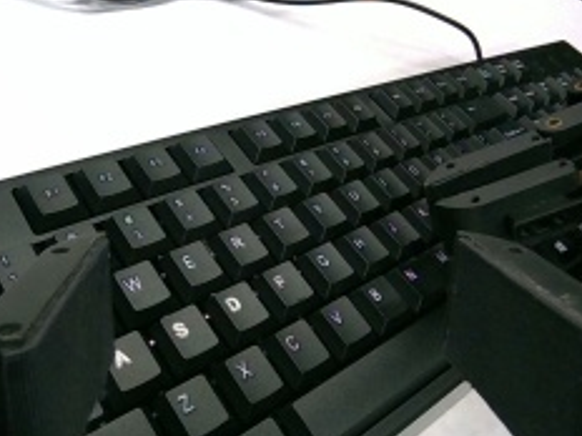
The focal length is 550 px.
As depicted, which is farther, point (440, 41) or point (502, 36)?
point (502, 36)

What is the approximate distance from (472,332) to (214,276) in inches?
3.53

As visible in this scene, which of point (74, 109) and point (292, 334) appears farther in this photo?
point (74, 109)

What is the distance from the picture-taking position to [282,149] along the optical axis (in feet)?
0.712

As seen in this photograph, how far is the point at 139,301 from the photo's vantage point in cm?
15.1

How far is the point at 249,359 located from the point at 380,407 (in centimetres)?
4.1

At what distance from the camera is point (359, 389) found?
161 millimetres

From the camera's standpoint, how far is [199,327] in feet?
0.502

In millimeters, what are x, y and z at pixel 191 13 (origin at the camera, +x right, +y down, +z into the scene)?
(-56, -114, 303)

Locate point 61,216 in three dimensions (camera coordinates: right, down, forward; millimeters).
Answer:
(-71, 0, 161)

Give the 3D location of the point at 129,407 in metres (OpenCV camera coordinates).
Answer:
(-0.042, 0.049, 0.137)

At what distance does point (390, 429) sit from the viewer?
0.161 m

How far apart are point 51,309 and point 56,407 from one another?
0.046 ft

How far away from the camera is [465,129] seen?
27.3cm

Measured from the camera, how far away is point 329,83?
0.990 feet

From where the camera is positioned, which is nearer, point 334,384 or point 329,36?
point 334,384

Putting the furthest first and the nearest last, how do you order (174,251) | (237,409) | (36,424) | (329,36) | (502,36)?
(502,36), (329,36), (174,251), (237,409), (36,424)

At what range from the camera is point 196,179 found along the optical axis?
0.632ft

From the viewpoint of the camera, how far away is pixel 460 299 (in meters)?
0.097

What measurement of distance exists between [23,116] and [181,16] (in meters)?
0.121

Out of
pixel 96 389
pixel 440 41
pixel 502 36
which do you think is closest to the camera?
pixel 96 389

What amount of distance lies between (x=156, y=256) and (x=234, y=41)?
170 millimetres

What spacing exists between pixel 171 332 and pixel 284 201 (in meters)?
0.070
